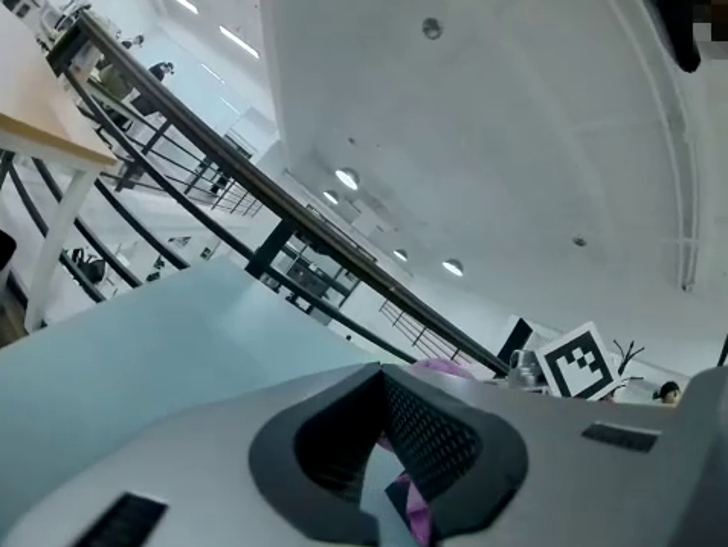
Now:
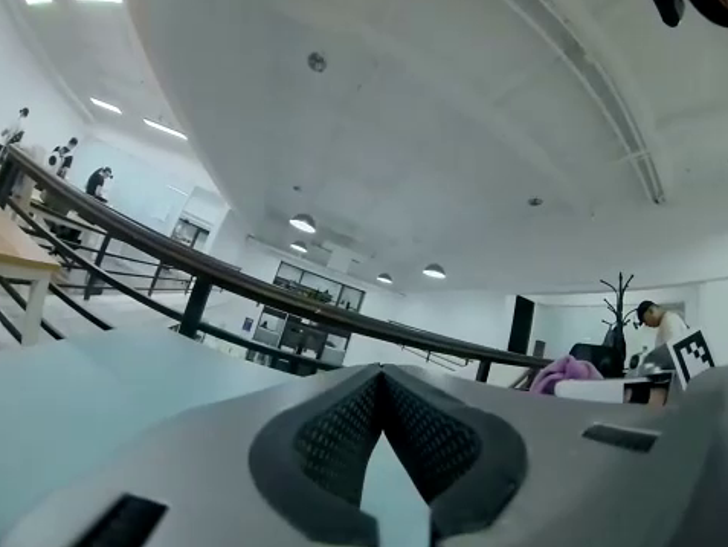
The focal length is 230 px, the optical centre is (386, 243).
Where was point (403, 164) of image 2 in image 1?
[468, 157]
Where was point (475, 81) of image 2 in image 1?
[572, 108]
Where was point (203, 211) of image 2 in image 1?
[251, 134]
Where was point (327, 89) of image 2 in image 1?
[422, 57]
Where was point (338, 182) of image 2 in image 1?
[395, 150]
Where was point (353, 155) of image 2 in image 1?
[422, 129]
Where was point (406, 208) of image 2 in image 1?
[451, 199]
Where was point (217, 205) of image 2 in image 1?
[267, 132]
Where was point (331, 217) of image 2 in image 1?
[372, 180]
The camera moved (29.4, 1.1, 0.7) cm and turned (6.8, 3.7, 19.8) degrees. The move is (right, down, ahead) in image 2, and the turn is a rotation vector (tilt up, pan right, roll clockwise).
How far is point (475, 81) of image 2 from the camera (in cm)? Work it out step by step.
In image 1: (572, 108)
Lens distortion: too large to triangulate
Estimated depth ≈ 207.9 cm
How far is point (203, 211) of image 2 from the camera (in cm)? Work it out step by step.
In image 1: (251, 134)
Lens distortion: too large to triangulate
Estimated depth ≈ 434.7 cm
